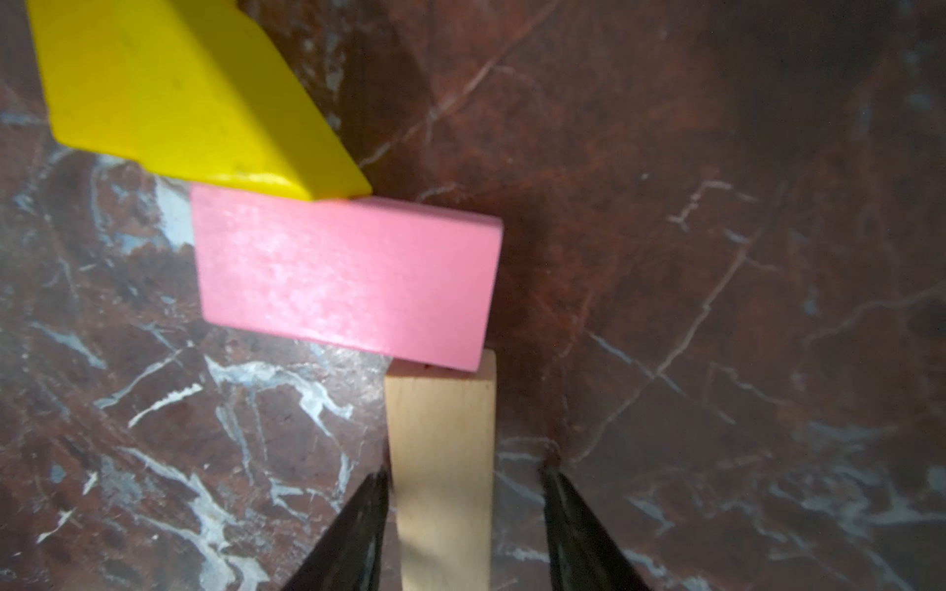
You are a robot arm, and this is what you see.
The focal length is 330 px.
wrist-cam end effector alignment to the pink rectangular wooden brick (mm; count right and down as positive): (-24, -61)
